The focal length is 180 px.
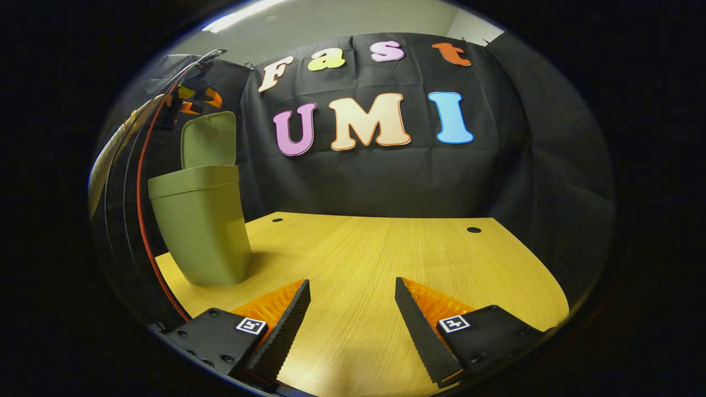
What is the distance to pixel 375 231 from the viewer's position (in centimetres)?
61.6

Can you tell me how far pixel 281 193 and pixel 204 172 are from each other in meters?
0.744

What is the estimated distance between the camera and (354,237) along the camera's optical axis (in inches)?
22.32

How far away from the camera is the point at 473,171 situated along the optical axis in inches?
22.64

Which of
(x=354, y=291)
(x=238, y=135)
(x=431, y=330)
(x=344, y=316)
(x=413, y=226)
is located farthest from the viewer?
(x=238, y=135)

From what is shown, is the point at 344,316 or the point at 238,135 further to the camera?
the point at 238,135

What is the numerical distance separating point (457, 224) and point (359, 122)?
61.8 cm

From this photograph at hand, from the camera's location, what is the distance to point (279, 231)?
0.664 m

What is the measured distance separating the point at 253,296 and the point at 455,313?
0.333m

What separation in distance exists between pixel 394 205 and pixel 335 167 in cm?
32.0

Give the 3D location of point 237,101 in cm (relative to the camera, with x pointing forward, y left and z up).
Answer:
(92.1, 88.0, 101.1)

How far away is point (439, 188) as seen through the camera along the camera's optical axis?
25.76 inches

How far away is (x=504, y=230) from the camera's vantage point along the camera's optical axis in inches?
18.84

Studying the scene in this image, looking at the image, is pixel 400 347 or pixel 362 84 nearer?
pixel 400 347

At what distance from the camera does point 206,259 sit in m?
0.266

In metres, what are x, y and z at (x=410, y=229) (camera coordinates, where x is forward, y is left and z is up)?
(0.606, -0.208, -0.050)

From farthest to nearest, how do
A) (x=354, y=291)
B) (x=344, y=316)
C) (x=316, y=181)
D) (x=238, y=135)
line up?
(x=238, y=135) > (x=316, y=181) > (x=354, y=291) > (x=344, y=316)

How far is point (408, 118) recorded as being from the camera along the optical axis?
0.607 m

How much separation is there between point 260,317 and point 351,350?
163mm

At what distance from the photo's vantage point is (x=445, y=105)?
527mm

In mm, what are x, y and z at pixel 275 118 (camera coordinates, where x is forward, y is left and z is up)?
(841, 433, 643)

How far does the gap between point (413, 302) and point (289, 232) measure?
60.0cm

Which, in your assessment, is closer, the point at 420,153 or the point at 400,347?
the point at 400,347
